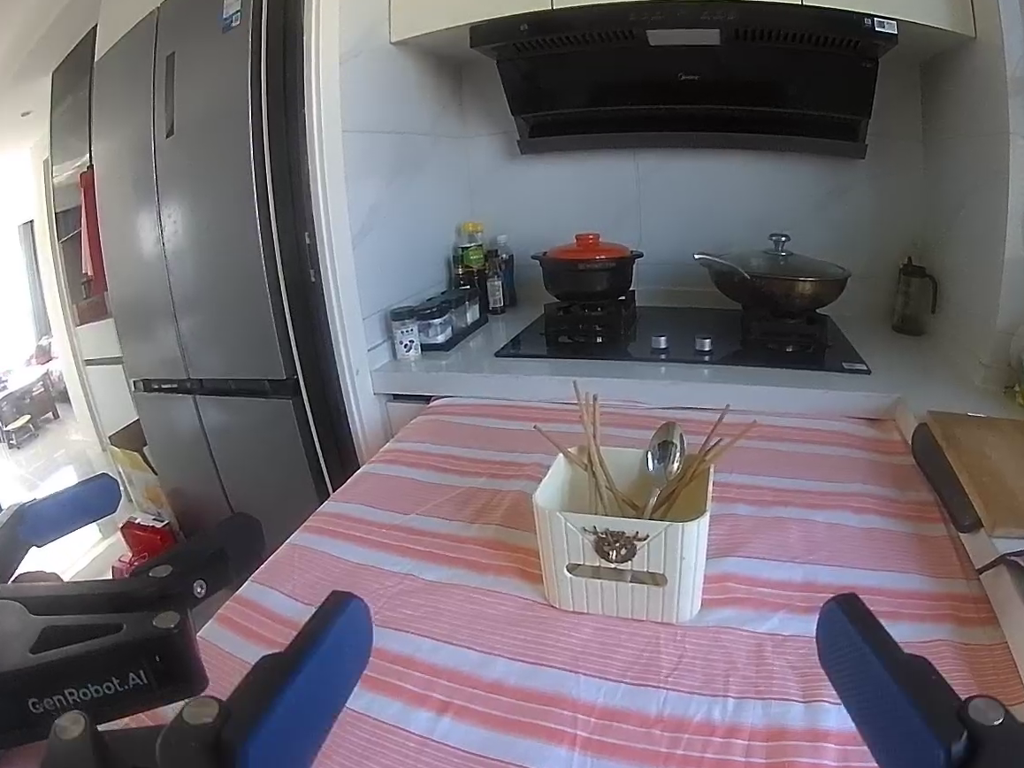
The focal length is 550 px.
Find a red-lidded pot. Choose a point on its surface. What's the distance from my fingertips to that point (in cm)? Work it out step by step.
Where the fingertips would meet: pixel (596, 583), depth ~ 12.9 cm
Red-lidded pot: pixel (588, 267), depth ~ 111.7 cm
Ahead = object depth - fingertip depth = 111.7 - 12.9 = 98.8 cm
Right of the fingertips ~ -0.8 cm
Down from the fingertips ~ -38.8 cm
Straight-line distance = sqrt(ahead**2 + right**2 + down**2) = sqrt(98.8**2 + (-0.8)**2 + (-38.8)**2) = 106.1 cm
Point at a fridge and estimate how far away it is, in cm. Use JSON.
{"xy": [193, 248], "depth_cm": 96.5}
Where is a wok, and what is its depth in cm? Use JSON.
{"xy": [778, 281], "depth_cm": 98.0}
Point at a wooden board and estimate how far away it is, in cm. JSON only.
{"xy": [1017, 472], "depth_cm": 55.9}
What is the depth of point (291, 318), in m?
0.964
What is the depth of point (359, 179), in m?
0.932
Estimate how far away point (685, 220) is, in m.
1.342
